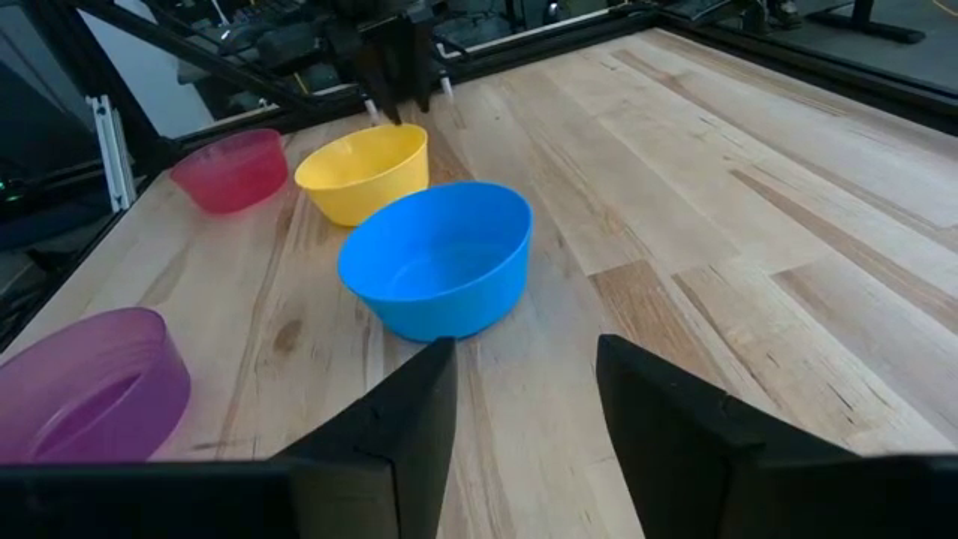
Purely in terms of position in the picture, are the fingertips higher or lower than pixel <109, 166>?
The fingertips are lower in the picture.

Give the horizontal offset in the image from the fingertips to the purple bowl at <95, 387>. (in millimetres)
That's 268 millimetres to the left.

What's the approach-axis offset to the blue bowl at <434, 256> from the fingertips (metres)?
0.237 metres from the fingertips.

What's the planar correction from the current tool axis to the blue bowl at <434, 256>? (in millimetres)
It's 49 millimetres to the left and 58 millimetres down.

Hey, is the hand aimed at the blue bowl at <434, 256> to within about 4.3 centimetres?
no

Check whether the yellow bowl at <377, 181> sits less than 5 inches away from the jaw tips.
no

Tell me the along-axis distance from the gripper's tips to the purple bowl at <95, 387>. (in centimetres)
About 17.3 centimetres, forward only.

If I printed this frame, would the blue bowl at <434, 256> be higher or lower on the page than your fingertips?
The blue bowl at <434, 256> is higher in the frame.

